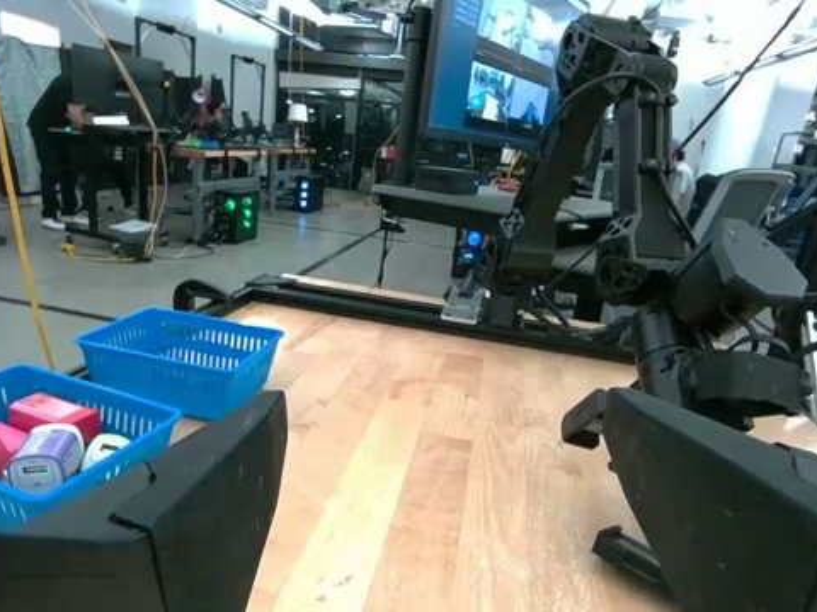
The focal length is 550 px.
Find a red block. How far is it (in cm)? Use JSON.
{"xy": [38, 410], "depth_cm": 36.7}
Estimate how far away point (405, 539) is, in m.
0.359
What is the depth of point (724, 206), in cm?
159.8
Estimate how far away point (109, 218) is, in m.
4.134
